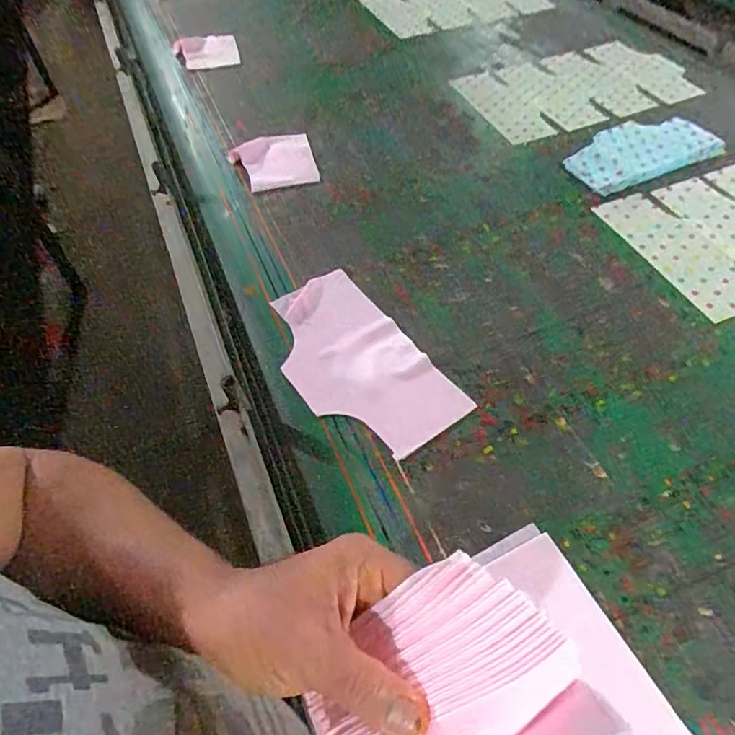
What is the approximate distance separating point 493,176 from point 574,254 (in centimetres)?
23.4

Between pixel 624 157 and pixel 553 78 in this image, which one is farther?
pixel 553 78

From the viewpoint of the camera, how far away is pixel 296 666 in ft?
0.82

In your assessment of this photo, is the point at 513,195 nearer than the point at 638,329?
No

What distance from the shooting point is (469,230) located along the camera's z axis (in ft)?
2.88

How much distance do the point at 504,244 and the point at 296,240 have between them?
15.44 inches

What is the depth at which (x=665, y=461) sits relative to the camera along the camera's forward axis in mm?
626

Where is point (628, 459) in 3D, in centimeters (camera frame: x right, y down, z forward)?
(31.0, 11.0, 62.9)

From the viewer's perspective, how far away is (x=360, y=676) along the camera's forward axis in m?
0.24

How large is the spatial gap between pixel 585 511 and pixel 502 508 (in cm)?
9.1

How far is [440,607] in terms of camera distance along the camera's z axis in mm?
261

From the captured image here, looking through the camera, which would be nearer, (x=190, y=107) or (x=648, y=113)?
(x=648, y=113)

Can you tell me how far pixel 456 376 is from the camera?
715mm

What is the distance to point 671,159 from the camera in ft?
3.28

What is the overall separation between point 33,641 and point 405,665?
17.9 cm

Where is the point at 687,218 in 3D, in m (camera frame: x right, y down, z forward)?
(0.543, -0.253, 0.900)

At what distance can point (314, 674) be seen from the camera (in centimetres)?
24.7

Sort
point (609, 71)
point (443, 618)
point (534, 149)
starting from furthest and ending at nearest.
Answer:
1. point (609, 71)
2. point (534, 149)
3. point (443, 618)

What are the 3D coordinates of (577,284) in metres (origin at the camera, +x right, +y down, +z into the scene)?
(0.323, -0.128, 0.818)

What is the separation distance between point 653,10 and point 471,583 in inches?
79.30

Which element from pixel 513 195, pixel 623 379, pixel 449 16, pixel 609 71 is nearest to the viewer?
pixel 623 379

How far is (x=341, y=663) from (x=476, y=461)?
0.41m

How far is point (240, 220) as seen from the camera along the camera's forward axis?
1.00 m
